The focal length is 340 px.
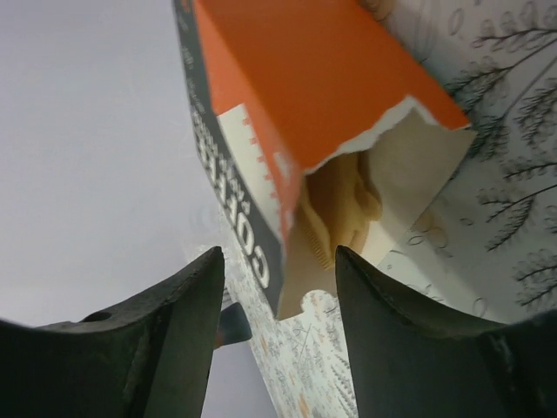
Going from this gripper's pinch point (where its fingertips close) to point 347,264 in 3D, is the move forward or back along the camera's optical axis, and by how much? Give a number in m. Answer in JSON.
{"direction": "back", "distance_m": 0.024}

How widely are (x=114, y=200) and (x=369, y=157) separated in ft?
1.51

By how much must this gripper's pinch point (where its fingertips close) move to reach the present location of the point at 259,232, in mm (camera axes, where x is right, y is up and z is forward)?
(-8, 10, 8)

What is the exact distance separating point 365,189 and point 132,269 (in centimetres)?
65.5

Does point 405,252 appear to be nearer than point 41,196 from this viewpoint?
Yes

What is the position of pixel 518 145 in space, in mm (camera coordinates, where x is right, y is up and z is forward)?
(65, 18, 93)

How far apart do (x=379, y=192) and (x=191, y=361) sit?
10.6 cm

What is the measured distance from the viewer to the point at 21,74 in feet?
1.02

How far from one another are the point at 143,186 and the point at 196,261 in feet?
1.40

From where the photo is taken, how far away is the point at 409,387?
65 mm

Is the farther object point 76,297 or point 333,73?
point 76,297

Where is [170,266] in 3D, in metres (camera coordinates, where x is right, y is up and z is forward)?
(-0.250, -0.121, 0.760)

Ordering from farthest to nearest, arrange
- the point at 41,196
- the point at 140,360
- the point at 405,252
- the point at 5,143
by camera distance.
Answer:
1. the point at 41,196
2. the point at 5,143
3. the point at 405,252
4. the point at 140,360

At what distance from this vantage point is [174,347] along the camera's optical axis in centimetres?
8.3

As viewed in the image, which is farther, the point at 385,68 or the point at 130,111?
the point at 130,111

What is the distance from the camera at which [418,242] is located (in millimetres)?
144

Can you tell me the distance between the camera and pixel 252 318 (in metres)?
0.67

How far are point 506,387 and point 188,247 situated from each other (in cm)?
72.1

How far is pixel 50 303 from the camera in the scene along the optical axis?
0.67 m

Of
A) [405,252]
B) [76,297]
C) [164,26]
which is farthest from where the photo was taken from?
[76,297]

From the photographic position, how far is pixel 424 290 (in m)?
0.15

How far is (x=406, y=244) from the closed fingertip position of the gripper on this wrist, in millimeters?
58

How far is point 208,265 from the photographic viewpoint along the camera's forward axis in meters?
0.12

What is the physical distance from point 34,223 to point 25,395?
53.6 centimetres

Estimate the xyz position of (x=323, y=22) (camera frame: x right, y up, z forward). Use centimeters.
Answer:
(1.3, 6.2, 11.0)

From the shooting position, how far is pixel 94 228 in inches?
21.18

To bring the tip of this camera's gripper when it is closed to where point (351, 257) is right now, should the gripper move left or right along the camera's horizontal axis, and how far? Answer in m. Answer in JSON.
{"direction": "right", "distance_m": 0.028}
